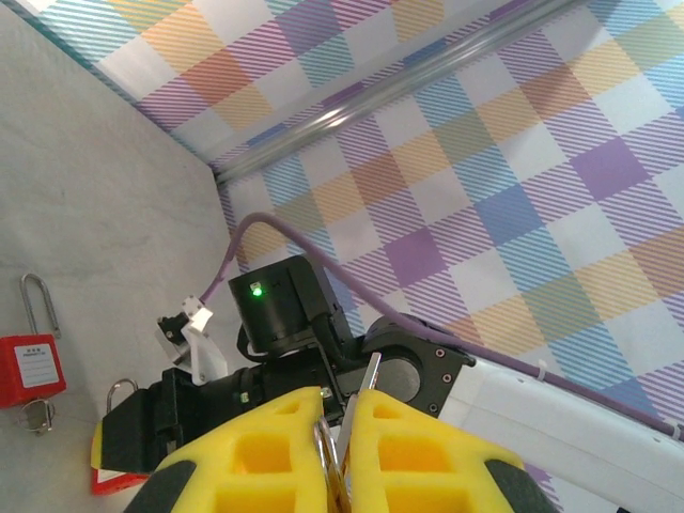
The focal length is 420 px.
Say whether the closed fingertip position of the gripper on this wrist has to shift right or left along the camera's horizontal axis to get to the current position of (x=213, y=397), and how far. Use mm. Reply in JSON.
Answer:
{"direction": "left", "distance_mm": 92}

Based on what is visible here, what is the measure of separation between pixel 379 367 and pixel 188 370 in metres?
0.181

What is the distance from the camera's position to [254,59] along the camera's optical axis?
69.1 cm

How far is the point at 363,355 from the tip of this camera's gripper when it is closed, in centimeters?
19.9

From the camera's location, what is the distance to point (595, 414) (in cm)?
26.8

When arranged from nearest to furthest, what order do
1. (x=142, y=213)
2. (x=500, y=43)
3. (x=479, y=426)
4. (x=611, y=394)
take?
(x=479, y=426), (x=142, y=213), (x=611, y=394), (x=500, y=43)

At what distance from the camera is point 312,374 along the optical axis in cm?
29.5

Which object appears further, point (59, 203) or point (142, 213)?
point (142, 213)

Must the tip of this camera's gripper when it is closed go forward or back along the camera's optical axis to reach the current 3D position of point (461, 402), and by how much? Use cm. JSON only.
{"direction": "forward", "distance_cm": 17.9}

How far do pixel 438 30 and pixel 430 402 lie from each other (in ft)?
2.386

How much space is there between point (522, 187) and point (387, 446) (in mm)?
748

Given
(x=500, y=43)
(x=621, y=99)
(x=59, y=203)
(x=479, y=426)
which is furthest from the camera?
(x=500, y=43)

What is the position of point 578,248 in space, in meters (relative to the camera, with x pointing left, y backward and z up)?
(-0.394, -0.677, 0.015)

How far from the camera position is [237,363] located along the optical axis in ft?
2.005

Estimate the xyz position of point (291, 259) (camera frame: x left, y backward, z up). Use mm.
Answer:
(32, -298, -1)

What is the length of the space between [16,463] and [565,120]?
0.859 metres

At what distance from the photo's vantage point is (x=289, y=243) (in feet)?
2.762

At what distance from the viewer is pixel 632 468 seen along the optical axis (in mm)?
264

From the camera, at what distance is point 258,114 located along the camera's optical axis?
806 mm

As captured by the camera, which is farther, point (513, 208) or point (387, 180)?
point (387, 180)

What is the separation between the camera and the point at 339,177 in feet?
2.782

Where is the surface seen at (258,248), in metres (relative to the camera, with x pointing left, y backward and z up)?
(0.159, -0.858, 0.019)

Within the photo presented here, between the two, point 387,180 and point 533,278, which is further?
point 387,180

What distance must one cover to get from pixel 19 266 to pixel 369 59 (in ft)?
2.170

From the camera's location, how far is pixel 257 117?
2.663 ft

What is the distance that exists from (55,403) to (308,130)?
0.679 metres

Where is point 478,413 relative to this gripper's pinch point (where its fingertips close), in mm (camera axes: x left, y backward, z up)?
(-92, -180, -66)
